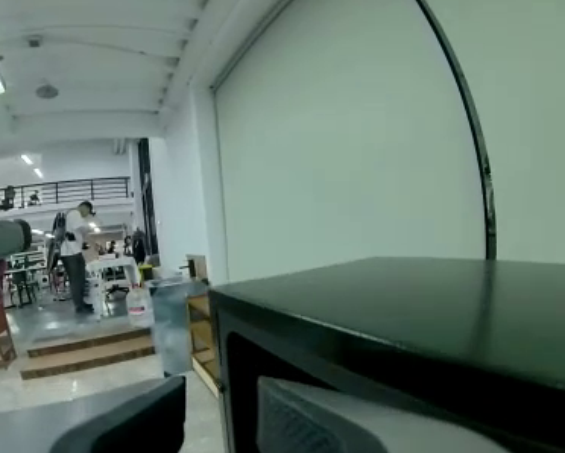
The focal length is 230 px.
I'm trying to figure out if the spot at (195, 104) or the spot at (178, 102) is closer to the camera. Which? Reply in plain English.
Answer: Pretty sure it's the spot at (195, 104).
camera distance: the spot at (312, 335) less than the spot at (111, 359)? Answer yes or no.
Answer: Yes
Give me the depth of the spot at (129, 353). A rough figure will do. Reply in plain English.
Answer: 1.8 m.
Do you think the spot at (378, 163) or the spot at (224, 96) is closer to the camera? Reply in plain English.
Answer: Should be the spot at (378, 163).
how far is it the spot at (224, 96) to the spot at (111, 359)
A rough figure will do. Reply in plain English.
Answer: Around 2.8 m.
